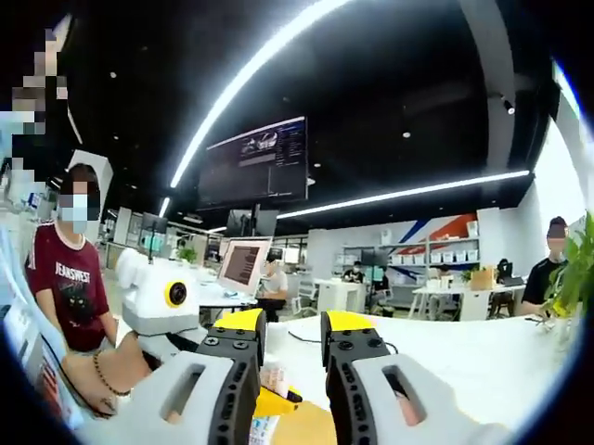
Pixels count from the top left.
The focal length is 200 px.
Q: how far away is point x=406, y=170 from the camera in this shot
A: about 304.5 centimetres
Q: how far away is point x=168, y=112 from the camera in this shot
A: about 204.3 centimetres
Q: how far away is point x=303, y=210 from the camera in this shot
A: about 496.9 centimetres
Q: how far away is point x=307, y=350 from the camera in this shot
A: about 50.0 centimetres
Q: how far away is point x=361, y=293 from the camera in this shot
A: about 376.6 centimetres
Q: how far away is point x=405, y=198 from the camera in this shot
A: about 402.9 centimetres
